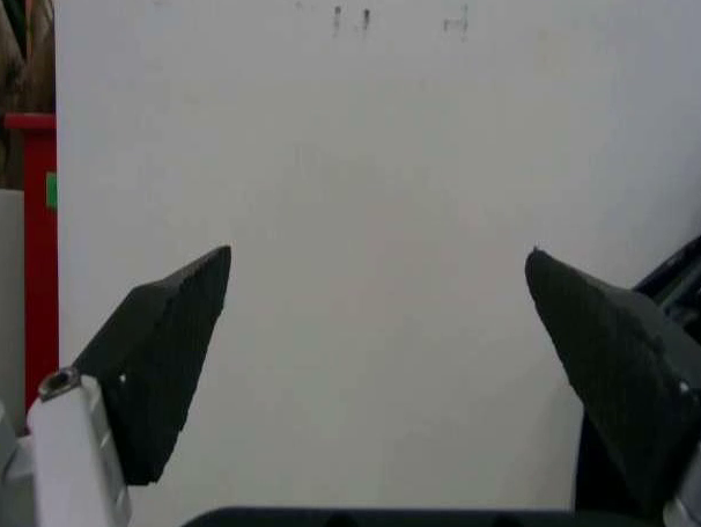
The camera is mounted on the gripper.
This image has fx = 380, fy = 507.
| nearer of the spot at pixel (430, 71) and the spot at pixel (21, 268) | spot at pixel (430, 71) |
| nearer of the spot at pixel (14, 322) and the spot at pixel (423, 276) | spot at pixel (423, 276) |
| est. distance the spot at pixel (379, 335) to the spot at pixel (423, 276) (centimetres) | 6.8 |
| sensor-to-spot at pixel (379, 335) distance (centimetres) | 41.3 |
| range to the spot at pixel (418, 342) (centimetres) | 41.6 |
